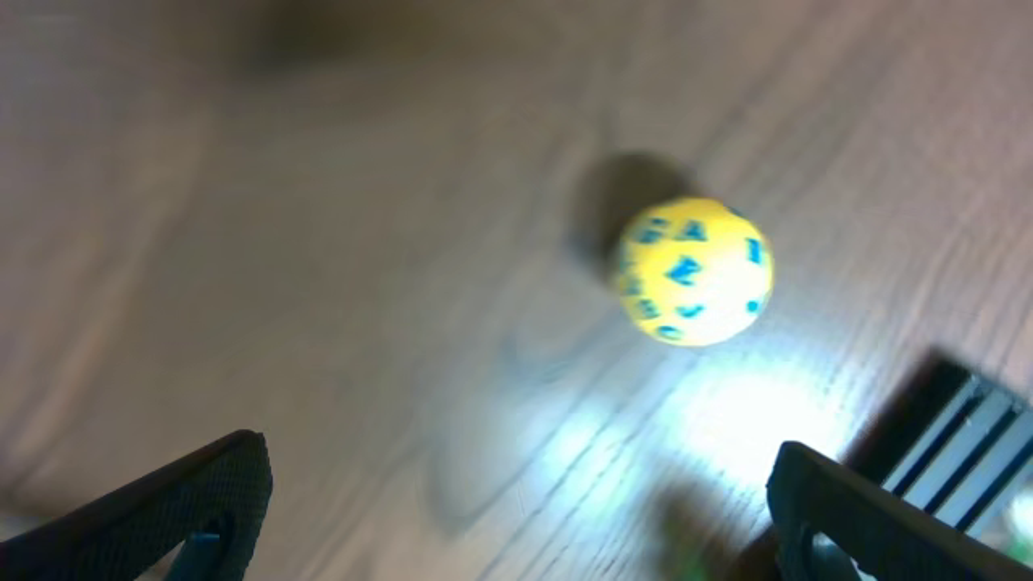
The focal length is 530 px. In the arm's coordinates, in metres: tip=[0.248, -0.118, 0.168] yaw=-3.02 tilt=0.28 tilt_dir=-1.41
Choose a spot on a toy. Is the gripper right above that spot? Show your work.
Toy: at (694, 268)
Spot straight below the gripper: (517, 303)
Gap right in the picture ≈ 0.071 m
Gap up in the picture ≈ 0.026 m
Picture right, in the arm's axes = (cos(yaw), sin(yaw)) = (cos(-3.02), sin(-3.02)) = (-0.993, -0.121)
Picture up, in the arm's axes = (-sin(yaw), cos(yaw)) = (0.121, -0.993)
Move = gap right × picture right + gap up × picture up = 0.071 × (-0.993, -0.121) + 0.026 × (0.121, -0.993) = (-0.067, -0.034) m
Target = tip + move = (0.248, -0.118) + (-0.067, -0.034) = (0.181, -0.152) m
Length of the move = √((-0.067)² + (-0.034)²) = 0.075 m
Lined up (within 0.02 m)? 0.075 ≥ 0.02, so no
